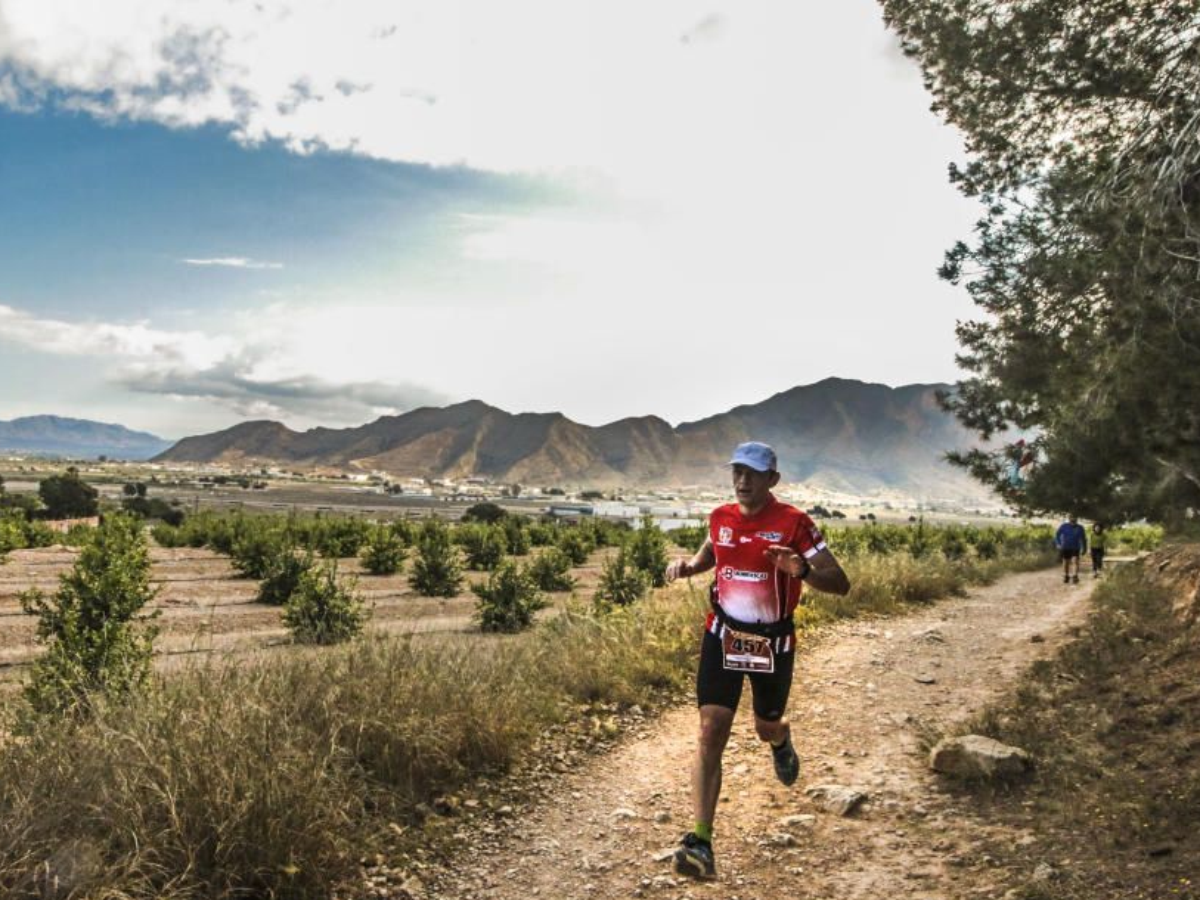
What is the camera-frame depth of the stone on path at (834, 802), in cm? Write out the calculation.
Edge pixels: (807, 791), (867, 800)
Physical span across the line of sight ≈ 32.6 cm
Span in pixels = sqrt((867 - 807)^2 + (800 - 791)^2) = 61 px
Focal length ≈ 810 px
Distance from the camera = focal length * physical span / span in pixels = 810 * 32.6 / 61 = 432.9 cm
